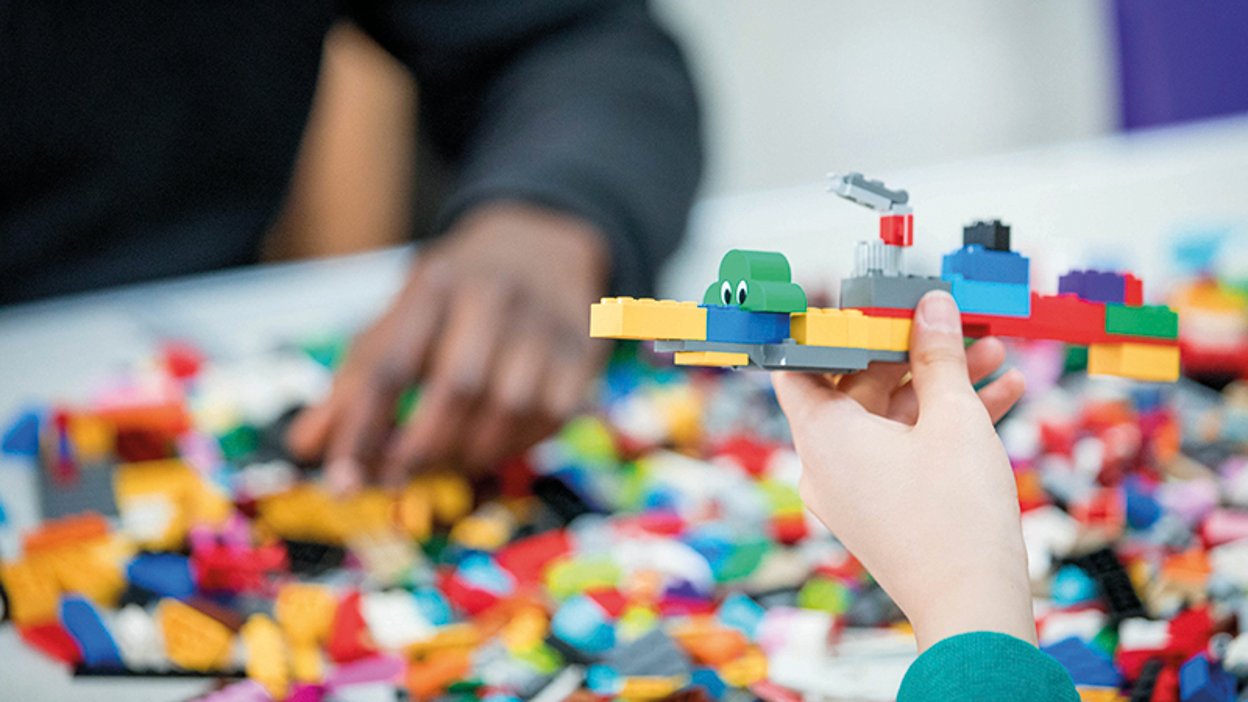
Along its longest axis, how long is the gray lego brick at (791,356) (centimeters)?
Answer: about 6.9 centimeters
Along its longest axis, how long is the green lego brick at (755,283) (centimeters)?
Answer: about 2.5 centimeters
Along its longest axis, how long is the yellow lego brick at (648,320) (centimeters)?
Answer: about 3.1 centimeters
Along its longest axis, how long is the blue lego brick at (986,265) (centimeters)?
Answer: about 2.6 centimeters
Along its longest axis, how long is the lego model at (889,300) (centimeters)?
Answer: about 16.5 centimeters
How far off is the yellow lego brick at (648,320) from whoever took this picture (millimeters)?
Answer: about 320 millimeters
